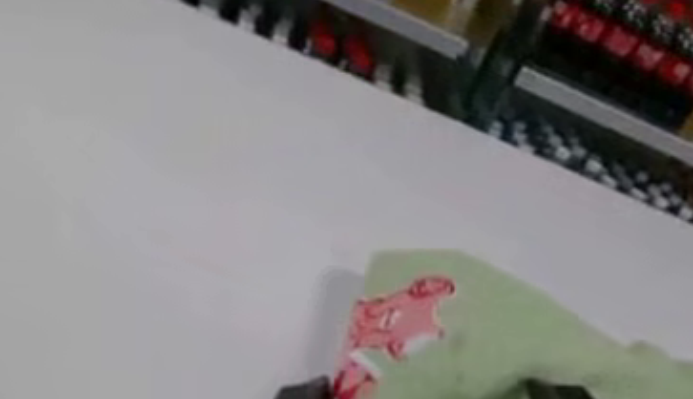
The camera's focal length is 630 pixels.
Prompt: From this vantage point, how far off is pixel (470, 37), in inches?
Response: Looks like 48.3 inches.

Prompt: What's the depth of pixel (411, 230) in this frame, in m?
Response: 0.363 metres or so.

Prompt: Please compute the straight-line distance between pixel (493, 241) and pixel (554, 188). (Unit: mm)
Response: Roughly 160 millimetres in a straight line.

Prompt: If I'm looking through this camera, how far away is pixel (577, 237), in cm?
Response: I'd say 45.1 centimetres.

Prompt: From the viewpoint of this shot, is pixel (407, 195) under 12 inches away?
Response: Nope.

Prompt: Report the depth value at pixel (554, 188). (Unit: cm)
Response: About 52.2 centimetres from the camera.

